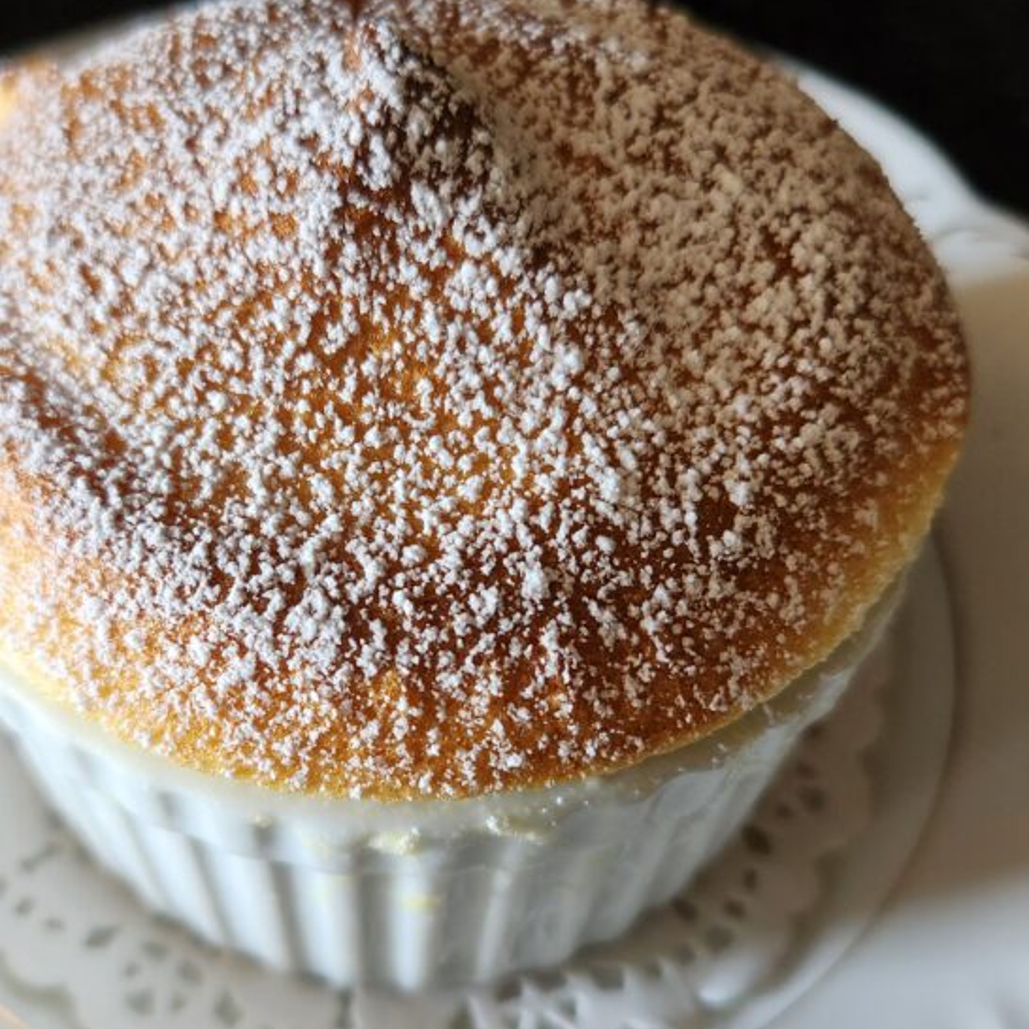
Estimate how far from the lens the golden brown crust is. (Unit: m) No need to be exact. Answer: 0.16 meters.
In the actual world, the golden brown crust at pixel <408, 385> is how far from the white ceramic ramekin at pixel <408, 854> in m? No need to be exact. Answer: 0.04 meters.
